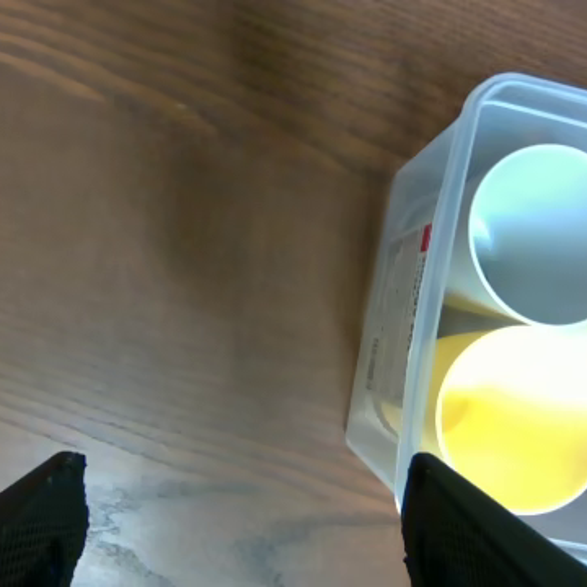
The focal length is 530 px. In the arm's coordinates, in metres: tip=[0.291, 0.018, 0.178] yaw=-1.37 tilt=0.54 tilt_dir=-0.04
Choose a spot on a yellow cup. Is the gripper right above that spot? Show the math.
Yellow cup: pixel (517, 429)
Where the gripper would land: (182, 382)
Offset right in the image ≈ 0.156 m
Offset up in the image ≈ -0.017 m
Image right, in the arm's axes = (cos(yaw), sin(yaw)) = (cos(-1.37), sin(-1.37)) = (0.199, -0.980)
Image up, in the arm's axes = (-sin(yaw), cos(yaw)) = (0.980, 0.199)
Move = offset right · image right + offset up · image up = 0.156 · (0.199, -0.980) + (-0.017) · (0.980, 0.199) = (0.014, -0.156) m
Goal = tip + move = (0.291, 0.018) + (0.014, -0.156) = (0.305, -0.138) m
Length of the move = √(0.014² + (-0.156)²) = 0.157 m
Lined up (within 0.02 m)? 0.157 ≥ 0.02, so no
